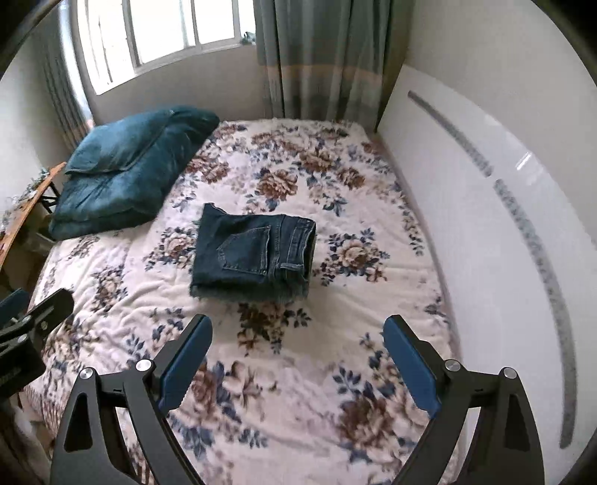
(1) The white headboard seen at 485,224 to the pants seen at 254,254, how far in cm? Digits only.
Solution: 59.6
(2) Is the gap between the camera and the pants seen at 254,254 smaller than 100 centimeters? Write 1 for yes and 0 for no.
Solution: 1
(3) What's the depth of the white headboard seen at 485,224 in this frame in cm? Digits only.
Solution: 46.0
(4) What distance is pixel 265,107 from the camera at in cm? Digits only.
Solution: 122.7
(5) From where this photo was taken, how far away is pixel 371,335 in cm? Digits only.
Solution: 49.1
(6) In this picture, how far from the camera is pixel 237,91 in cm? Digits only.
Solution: 116.1
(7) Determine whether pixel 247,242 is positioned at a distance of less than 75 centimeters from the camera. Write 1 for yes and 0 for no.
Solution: 1
